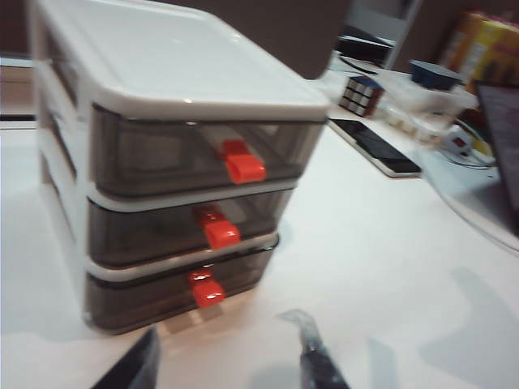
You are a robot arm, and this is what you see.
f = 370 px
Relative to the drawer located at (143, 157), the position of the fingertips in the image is lower.
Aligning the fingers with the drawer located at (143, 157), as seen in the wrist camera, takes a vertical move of 13 millimeters up.
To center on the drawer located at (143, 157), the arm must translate left.
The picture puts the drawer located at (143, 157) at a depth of 169 millimeters.
